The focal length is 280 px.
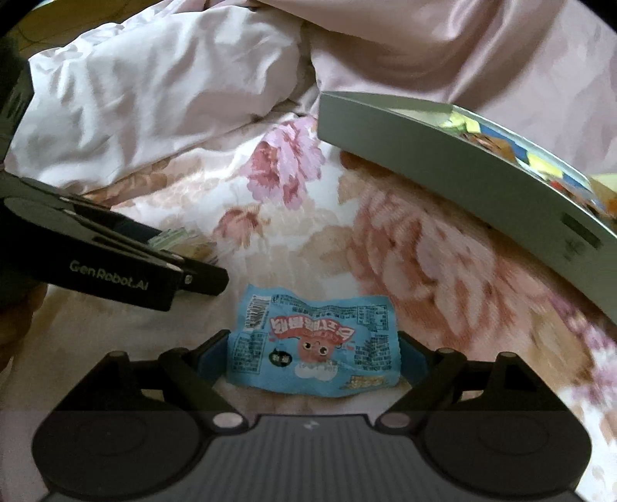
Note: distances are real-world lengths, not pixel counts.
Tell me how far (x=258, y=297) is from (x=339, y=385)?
6.0 centimetres

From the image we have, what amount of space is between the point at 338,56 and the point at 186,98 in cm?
19.4

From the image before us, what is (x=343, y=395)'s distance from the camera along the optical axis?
118 mm

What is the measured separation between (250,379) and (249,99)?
1.011 ft

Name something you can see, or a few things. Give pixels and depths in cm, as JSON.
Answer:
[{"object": "grey box", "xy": [443, 170], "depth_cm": 13.2}, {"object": "blue snack packet", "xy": [312, 340], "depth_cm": 12.9}]

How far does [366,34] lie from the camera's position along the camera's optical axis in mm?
248

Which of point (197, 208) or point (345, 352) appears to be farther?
point (197, 208)

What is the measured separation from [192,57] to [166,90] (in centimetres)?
4.4

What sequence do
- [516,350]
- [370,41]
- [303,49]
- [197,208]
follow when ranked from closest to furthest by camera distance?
[516,350] < [197,208] < [370,41] < [303,49]

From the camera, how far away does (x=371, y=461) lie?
0.043m

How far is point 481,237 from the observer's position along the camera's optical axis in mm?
146

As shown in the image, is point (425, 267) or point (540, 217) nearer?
point (540, 217)

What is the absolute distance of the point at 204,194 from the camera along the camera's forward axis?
0.262 metres

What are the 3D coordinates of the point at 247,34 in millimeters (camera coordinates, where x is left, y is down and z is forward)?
(73, -260, 234)

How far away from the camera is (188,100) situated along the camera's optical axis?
234 mm

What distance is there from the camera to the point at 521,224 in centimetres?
10.9

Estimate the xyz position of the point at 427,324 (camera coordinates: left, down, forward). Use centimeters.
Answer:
(-6.9, 3.4, 15.8)

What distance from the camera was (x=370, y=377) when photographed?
0.388ft
